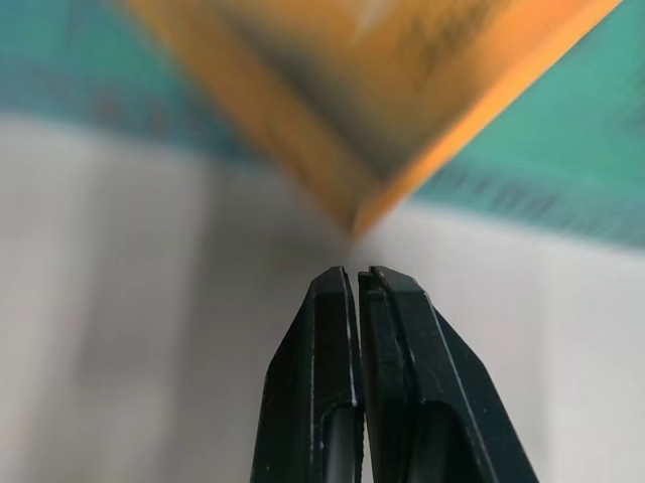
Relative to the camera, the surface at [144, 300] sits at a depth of 9.9cm.
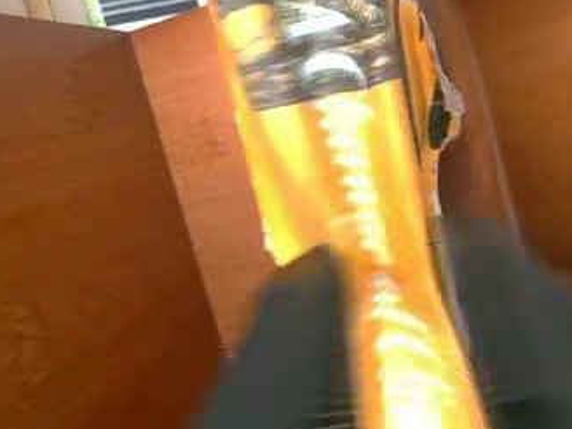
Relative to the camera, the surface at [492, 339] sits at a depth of 7.4cm.
